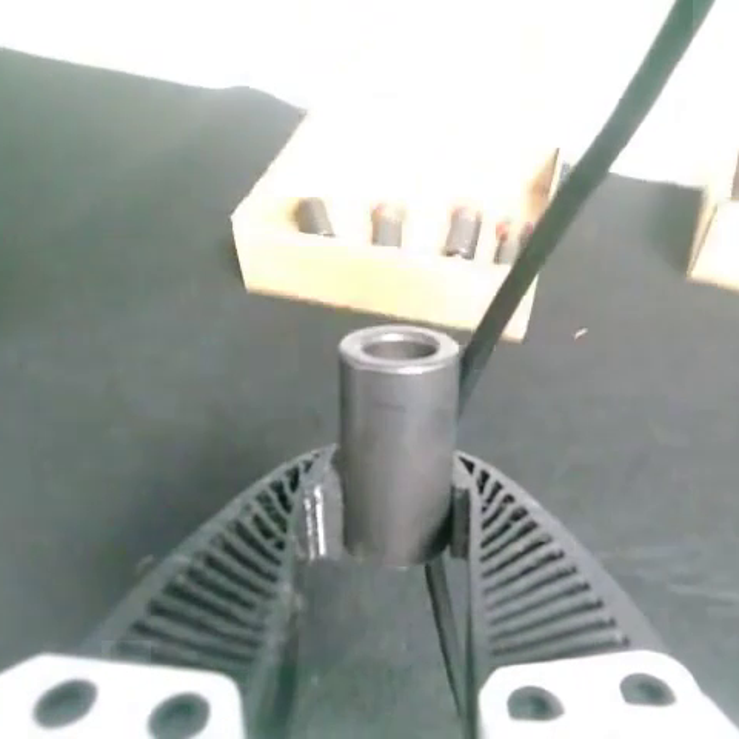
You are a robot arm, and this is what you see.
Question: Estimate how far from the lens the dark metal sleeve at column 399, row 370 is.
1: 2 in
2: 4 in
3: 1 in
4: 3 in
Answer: 2: 4 in

